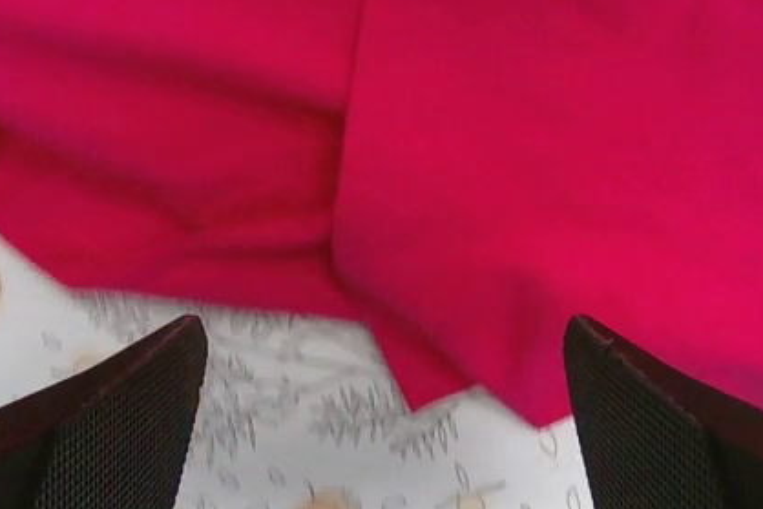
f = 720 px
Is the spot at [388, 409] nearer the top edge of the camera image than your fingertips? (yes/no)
No.

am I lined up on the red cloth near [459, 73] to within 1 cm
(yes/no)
no

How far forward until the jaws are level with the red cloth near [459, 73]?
About 0.077 m, forward only.

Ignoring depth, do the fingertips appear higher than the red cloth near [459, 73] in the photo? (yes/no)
No.

